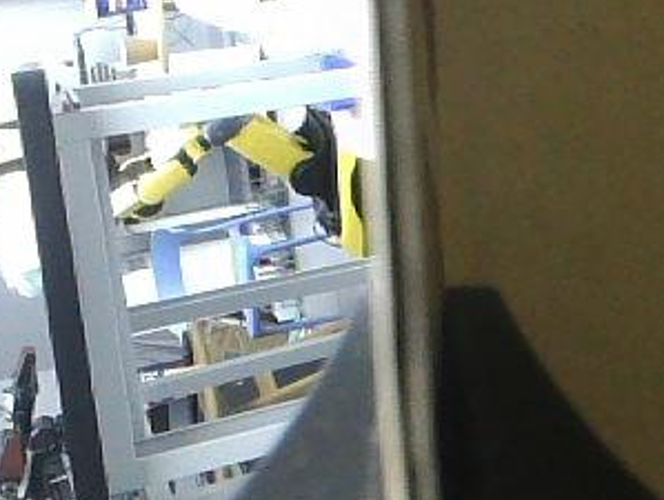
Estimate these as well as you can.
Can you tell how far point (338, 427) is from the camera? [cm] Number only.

9.1

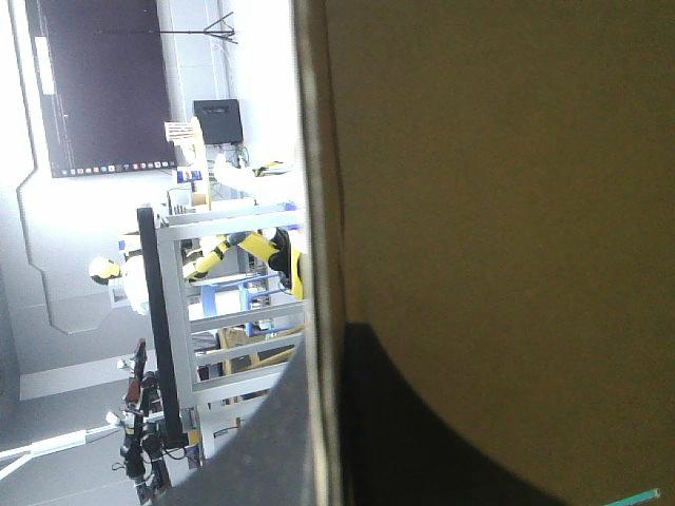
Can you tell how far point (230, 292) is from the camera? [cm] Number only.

471.1

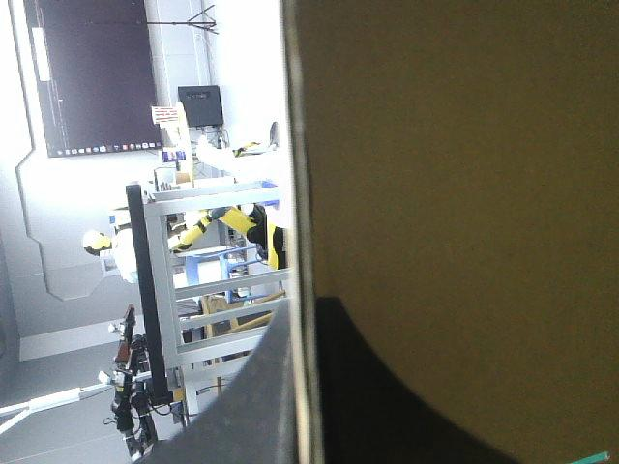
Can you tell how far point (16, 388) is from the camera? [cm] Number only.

460.2

